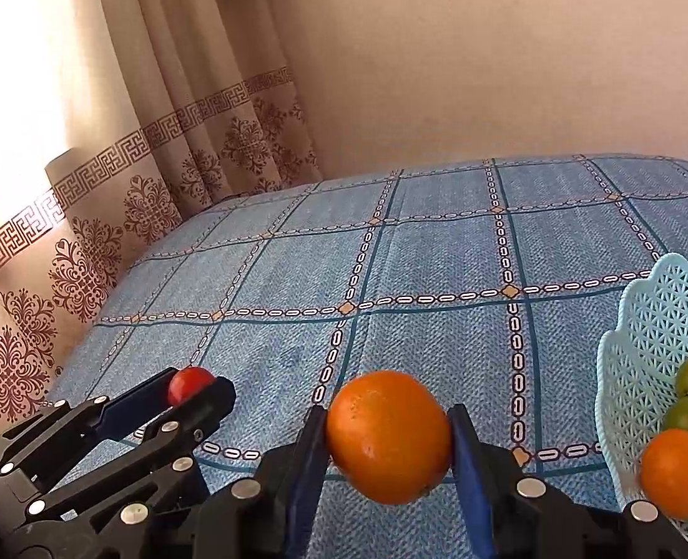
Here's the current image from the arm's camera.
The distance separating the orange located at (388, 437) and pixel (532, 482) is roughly 1.6 inches.
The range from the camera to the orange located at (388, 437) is 3.8 inches.
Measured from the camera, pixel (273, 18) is 37.7 inches away.
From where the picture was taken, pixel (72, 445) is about 5.1 inches away.
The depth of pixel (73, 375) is 13.5 inches.
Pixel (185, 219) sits 27.4 inches from the camera.
